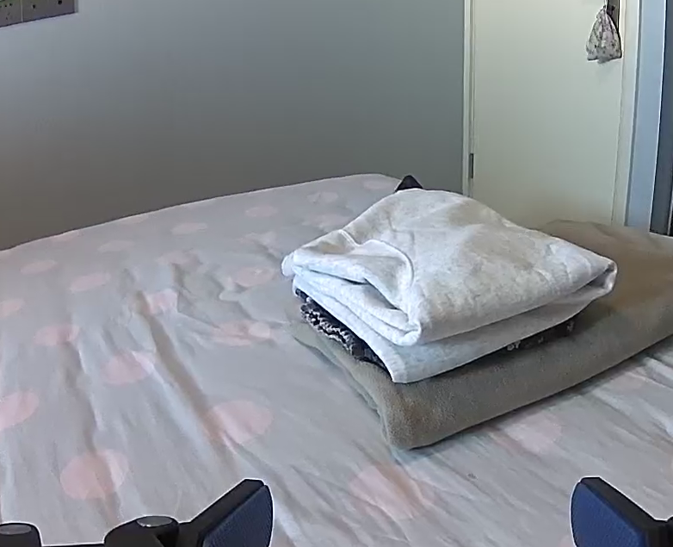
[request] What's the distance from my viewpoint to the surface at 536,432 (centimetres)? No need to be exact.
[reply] 56 centimetres
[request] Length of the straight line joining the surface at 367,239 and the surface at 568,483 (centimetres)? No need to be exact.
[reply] 36 centimetres
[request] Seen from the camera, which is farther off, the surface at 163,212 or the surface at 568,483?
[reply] the surface at 163,212
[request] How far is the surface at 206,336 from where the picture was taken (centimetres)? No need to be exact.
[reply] 77 centimetres
